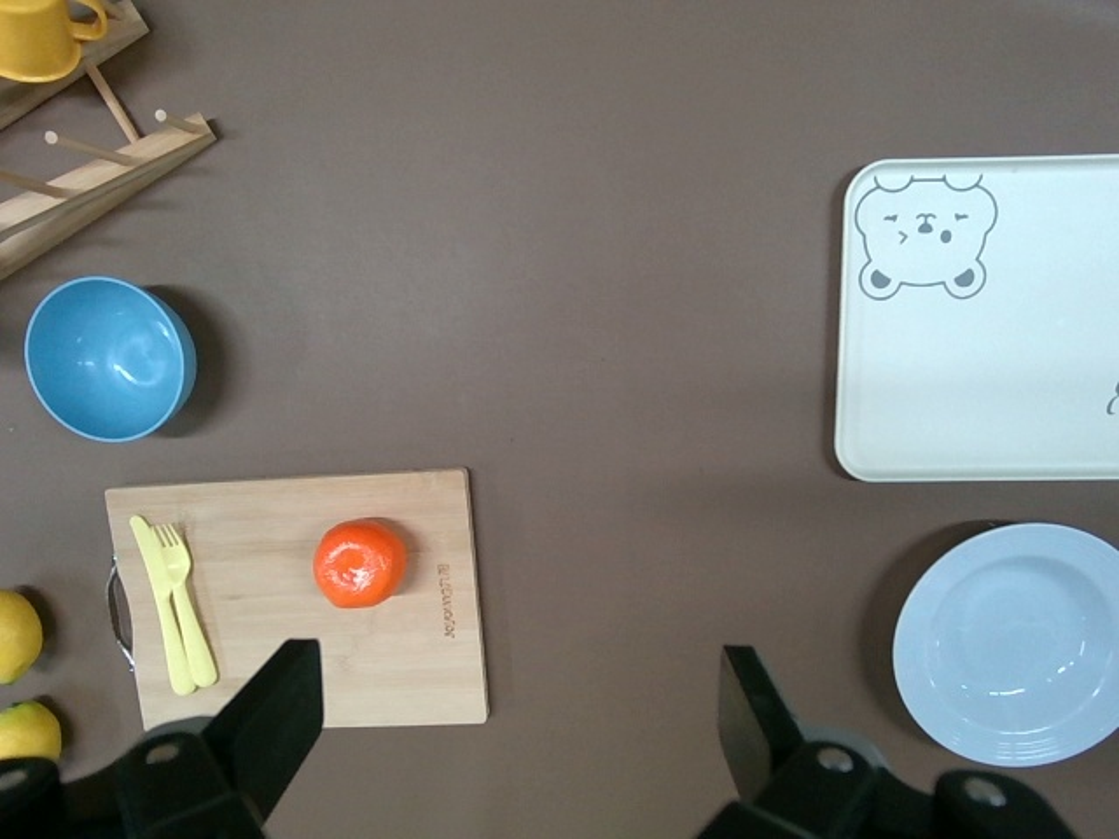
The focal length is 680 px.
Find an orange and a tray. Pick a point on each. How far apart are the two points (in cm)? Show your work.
Orange: at (359, 554), depth ≈ 54.7 cm
Tray: at (981, 289), depth ≈ 56.2 cm
Gap across the image ≈ 55.9 cm
Depth gap = 56.2 - 54.7 = 1.5 cm
Distance = sqrt(gap across the image^2 + depth gap^2) = sqrt(55.9^2 + 1.5^2) = 55.9 cm
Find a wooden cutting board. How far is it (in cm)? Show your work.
Location: (403, 659)
Opposite edges: (131, 614), (476, 595)
Size in pixels = sqrt((476 - 131)^2 + (614 - 595)^2) = 346 px
True size ≈ 32.3 cm
Distance from the camera = focal length * true size / size in pixels = 680 * 32.3 / 346 = 63.5 cm
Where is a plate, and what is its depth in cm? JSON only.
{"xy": [1007, 628], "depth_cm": 59.9}
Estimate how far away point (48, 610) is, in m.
0.637
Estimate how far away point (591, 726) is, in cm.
63.4
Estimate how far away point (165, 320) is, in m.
0.569
